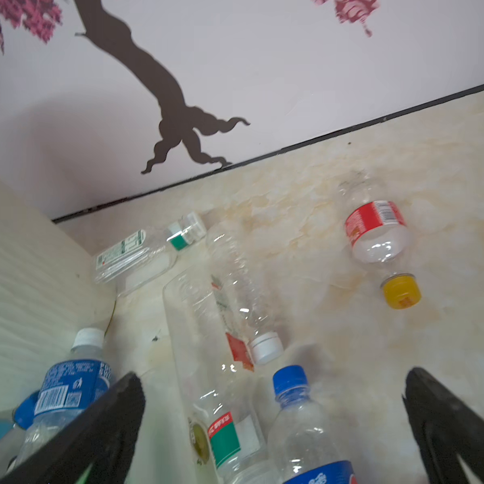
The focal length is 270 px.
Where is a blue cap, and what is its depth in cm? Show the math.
Location: (291, 378)
Opposite edges: (273, 385), (305, 373)
Apparent span = √((305 − 273)² + (385 − 373)²) = 34 px
Physical span ≈ 2.9 cm
Distance = focal length × physical span / apparent span = 270 × 2.9 / 34 = 23.0 cm
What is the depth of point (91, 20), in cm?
39.7
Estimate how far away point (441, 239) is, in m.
0.302
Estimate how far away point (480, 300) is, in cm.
25.4
